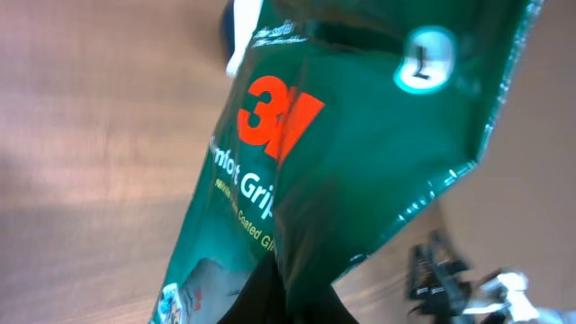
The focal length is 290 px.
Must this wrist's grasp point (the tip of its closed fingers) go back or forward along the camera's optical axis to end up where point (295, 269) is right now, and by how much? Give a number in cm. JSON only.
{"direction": "back", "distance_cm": 1.7}

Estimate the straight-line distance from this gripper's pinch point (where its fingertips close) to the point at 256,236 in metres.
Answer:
0.018

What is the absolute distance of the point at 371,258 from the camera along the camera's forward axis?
2.119 feet

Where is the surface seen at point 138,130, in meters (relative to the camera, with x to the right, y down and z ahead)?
(-0.213, -0.046, 0.410)

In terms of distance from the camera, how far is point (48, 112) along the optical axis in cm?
35.0

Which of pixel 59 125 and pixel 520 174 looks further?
pixel 520 174

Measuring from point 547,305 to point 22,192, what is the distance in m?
1.137

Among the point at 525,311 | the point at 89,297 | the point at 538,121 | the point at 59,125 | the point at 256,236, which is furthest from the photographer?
the point at 538,121

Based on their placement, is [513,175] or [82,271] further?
[513,175]

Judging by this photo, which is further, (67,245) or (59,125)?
(59,125)

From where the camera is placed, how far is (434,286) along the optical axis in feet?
1.340

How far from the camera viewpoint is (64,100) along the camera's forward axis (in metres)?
0.364

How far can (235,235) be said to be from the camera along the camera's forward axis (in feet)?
0.386

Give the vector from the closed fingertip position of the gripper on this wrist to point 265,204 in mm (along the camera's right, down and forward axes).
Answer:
(-7, -18, 13)

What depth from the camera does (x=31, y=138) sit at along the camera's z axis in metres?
0.334

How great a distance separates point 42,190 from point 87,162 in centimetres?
5.4

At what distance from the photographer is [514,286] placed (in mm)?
389

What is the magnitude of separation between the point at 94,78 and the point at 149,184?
16.1 centimetres

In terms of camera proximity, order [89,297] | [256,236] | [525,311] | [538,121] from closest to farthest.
[256,236] → [89,297] → [525,311] → [538,121]

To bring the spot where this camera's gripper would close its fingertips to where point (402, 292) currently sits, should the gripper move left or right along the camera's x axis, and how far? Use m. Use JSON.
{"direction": "right", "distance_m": 0.270}

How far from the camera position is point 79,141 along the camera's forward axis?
362 mm

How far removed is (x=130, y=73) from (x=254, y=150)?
1.310 feet

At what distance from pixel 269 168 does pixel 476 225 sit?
98.7 cm

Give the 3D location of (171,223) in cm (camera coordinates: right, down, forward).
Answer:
(-16.2, 8.4, 40.3)

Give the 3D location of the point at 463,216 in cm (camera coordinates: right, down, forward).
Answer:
(54.9, 16.9, 91.3)

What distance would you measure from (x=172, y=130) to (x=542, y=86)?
94.7 centimetres

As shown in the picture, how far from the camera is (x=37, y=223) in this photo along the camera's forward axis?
0.316 metres
